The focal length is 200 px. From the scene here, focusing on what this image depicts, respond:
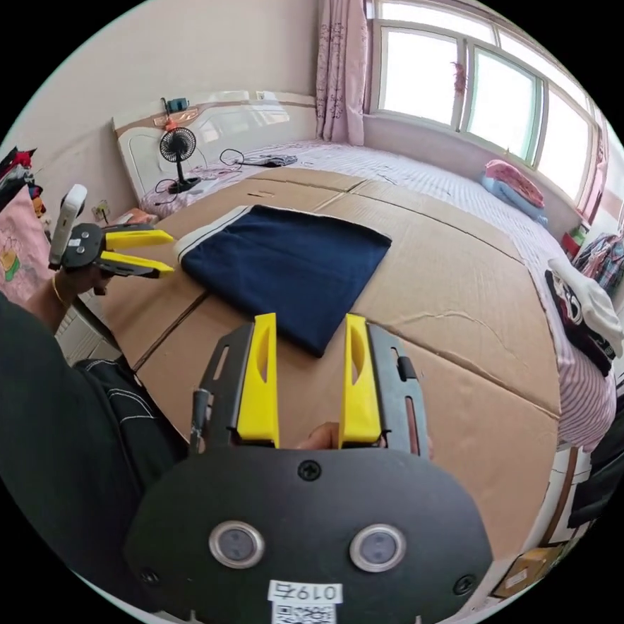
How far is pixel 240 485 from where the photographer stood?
0.038 meters

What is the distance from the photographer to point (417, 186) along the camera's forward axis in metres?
1.010

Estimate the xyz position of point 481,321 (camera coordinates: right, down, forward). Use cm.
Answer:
(34.8, 1.7, 32.1)

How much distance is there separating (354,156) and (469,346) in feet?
6.500

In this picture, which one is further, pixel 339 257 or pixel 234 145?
pixel 234 145

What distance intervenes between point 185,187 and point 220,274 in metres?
1.000

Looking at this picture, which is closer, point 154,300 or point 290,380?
point 290,380

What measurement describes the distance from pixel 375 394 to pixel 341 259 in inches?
13.76

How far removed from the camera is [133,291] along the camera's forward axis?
0.392 meters

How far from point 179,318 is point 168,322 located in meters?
0.028

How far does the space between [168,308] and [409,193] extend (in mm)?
1031

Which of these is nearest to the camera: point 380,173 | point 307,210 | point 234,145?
point 307,210

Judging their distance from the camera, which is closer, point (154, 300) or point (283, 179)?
point (154, 300)

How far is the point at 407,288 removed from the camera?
375 mm

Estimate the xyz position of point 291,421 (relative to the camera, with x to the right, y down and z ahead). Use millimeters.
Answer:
(-26, 137, 226)

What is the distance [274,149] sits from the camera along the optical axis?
1.580 meters

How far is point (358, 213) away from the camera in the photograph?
1.941 feet

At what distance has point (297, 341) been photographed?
282 mm

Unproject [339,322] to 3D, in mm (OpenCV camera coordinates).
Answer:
(42, 15, 298)

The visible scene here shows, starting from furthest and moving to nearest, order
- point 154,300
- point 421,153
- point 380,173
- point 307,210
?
point 421,153 > point 380,173 > point 307,210 > point 154,300

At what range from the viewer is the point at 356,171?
1132 mm

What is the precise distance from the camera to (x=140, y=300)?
37.1 centimetres

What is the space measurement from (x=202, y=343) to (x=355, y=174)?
4.198 ft
